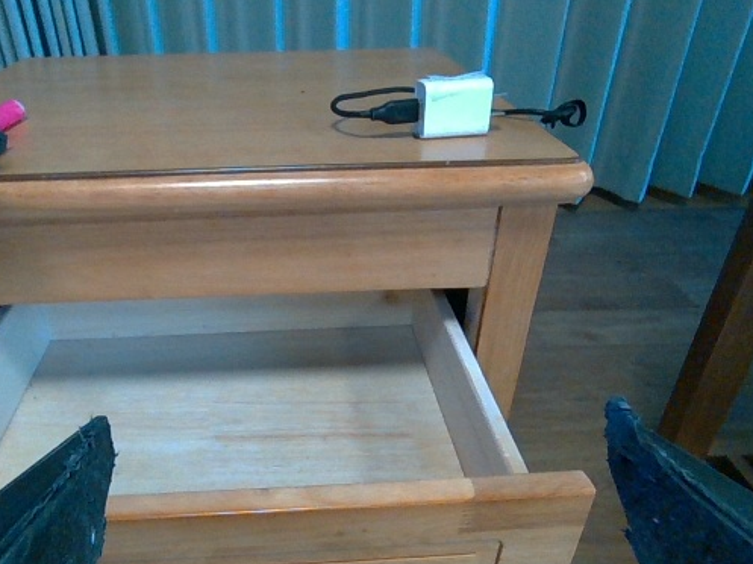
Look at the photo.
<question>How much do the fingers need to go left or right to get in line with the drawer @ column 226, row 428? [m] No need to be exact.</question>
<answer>left by 0.07m</answer>
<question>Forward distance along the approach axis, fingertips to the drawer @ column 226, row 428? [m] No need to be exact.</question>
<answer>about 0.27m</answer>
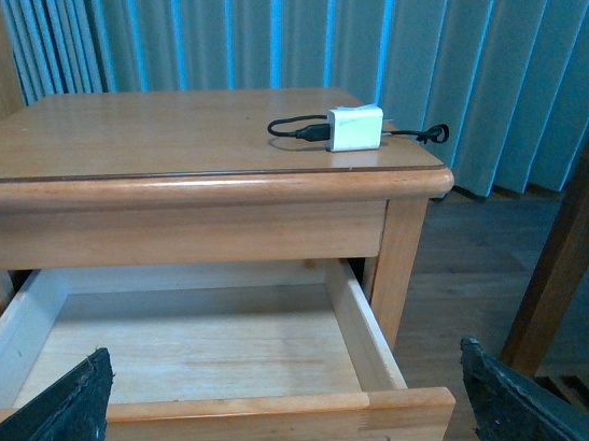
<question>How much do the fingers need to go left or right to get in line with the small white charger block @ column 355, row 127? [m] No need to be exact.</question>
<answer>right by 0.09m</answer>
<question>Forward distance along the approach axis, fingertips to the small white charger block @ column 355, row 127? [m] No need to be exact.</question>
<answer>about 0.34m</answer>
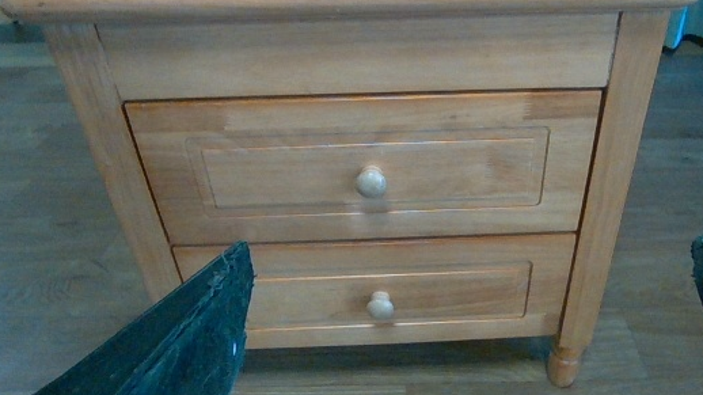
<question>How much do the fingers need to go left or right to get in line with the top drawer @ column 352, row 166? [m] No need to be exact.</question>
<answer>left by 0.07m</answer>
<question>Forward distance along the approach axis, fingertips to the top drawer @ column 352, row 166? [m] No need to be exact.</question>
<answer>about 0.30m</answer>
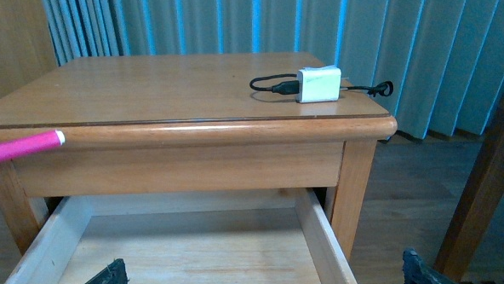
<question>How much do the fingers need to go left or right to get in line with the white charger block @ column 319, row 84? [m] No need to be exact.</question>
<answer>right by 0.10m</answer>
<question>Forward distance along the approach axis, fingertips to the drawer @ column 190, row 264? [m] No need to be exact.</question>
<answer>about 0.27m</answer>
